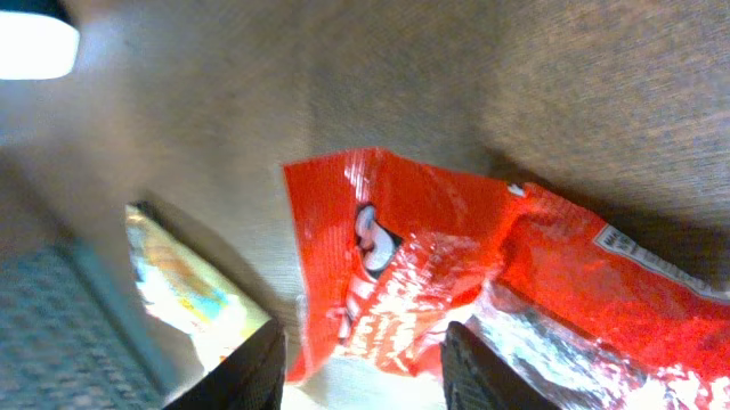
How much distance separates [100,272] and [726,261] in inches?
29.61

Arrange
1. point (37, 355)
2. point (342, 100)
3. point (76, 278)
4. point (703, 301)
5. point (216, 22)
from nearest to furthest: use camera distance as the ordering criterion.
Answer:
point (703, 301)
point (342, 100)
point (216, 22)
point (37, 355)
point (76, 278)

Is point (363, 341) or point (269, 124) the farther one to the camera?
point (269, 124)

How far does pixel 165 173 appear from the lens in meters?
0.299

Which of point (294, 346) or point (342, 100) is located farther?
point (294, 346)

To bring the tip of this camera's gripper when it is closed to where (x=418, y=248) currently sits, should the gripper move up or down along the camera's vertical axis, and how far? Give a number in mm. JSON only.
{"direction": "up", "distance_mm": 22}

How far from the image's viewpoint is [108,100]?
0.304 metres

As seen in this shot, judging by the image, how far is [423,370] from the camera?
14.0 cm

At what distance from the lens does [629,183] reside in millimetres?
107

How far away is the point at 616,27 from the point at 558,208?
0.167ft

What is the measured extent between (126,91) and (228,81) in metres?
0.135

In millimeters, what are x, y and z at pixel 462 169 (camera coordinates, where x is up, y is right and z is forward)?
(13, 37, 137)

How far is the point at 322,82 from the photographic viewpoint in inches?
6.28

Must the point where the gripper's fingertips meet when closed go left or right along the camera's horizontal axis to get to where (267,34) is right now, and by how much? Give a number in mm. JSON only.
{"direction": "left", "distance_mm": 42}

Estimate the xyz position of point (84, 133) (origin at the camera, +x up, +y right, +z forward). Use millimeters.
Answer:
(72, -285, 377)

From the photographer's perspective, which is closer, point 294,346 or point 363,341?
point 363,341

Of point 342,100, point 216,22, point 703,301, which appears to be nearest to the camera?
point 703,301

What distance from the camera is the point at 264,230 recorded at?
24.4cm

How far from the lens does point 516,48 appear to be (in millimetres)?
109

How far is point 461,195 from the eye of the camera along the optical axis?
4.28 inches

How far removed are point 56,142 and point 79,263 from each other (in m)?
0.241

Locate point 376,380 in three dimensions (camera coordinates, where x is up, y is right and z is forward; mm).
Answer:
(-116, 10, 241)

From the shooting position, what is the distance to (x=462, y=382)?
0.250 ft

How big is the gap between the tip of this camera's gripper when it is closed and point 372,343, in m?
0.034

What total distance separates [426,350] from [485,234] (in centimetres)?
5.3

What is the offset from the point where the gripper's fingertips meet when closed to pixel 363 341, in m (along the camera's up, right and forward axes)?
(-0.012, 0.001, 0.031)

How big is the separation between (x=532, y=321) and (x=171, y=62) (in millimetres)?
235
